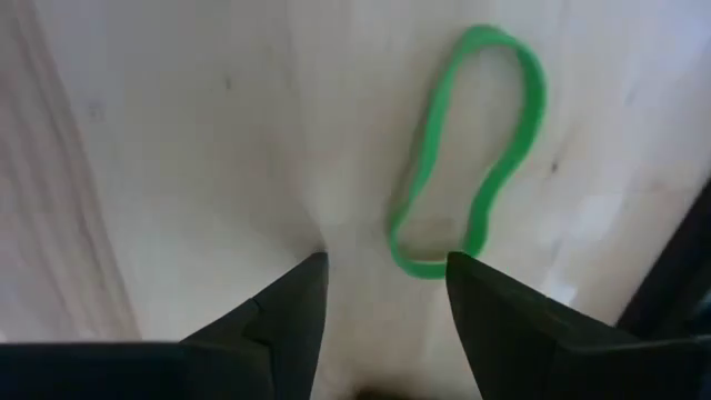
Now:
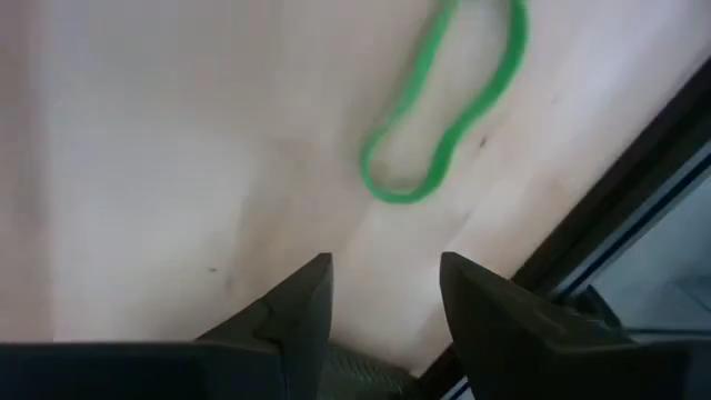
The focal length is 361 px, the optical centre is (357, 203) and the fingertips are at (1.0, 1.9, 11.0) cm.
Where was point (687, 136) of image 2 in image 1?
out of view
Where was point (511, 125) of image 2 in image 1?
[584, 138]
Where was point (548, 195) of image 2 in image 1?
[652, 197]
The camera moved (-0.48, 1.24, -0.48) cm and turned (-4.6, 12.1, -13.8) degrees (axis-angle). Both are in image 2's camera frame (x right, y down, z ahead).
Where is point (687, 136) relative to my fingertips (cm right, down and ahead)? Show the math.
Same point in image 1: out of view, so can't triangulate
Estimated depth ~ 12.6 cm
Right of the camera ~ 11.7 cm
Down from the camera ~ -2.4 cm
Offset = (right, down, depth) - fingertips = (11.7, -2.4, 12.6) - (1.0, 1.9, 11.0) = (10.7, -4.3, 1.6) cm
Is that point where the fingertips would close? no
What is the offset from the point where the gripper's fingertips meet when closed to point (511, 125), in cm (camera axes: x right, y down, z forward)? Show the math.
Same point in image 1: (584, 138)
Lens distortion: small
With the camera's turn undone = (584, 138) rotated by (4.6, -12.1, 13.8) degrees = (502, 159)
Parallax in y = 159 - 125 = 34 px
Pixels from centre = 159 - 203 = -44 px
Depth = (focal length * move down - pixels from centre * move ahead) / parallax = (361 * 1.24 - (-44) * (-0.48)) / 34 = (447.64 - 21.12) / 34 = 426.52 / 34 = 12.5 cm
Right of the camera = (x - centre x) * depth / focal length = (511 - 357) * 12.5 / 361 = 5.3 cm
Down from the camera = (y - centre y) * depth / focal length = (125 - 203) * 12.5 / 361 = -2.7 cm
Offset = (right, down, depth) - fingertips = (5.3, -2.7, 12.5) - (1.0, 1.9, 11.0) = (4.3, -4.6, 1.5) cm
Is that point where the fingertips would close? no
